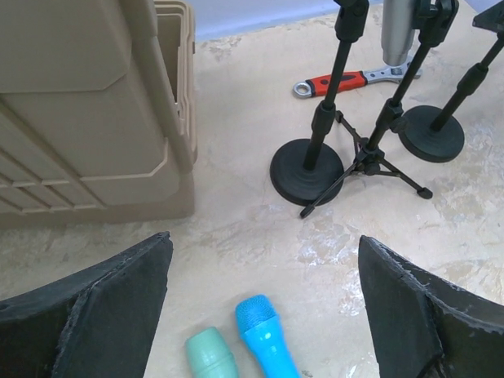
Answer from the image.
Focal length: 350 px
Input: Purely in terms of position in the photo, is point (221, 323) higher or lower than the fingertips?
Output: lower
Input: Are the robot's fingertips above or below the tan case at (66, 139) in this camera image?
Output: below
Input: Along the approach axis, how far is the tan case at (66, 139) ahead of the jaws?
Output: 2.2 inches
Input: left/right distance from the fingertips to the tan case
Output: 4.1 inches left
